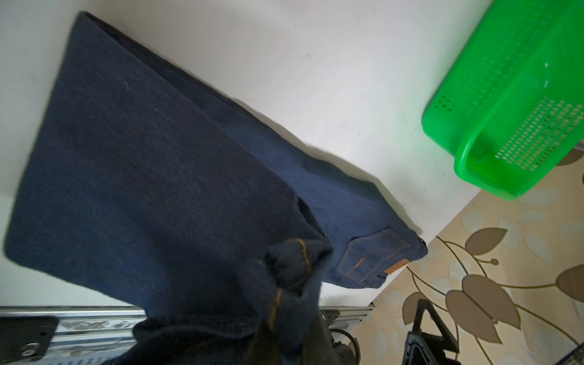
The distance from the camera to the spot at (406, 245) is 0.462 m.
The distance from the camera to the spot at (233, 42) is 0.182 m.
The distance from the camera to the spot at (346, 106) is 0.264 m.
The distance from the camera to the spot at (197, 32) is 0.169 m.
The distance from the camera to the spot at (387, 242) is 0.435 m.
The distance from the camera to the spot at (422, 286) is 0.688 m.
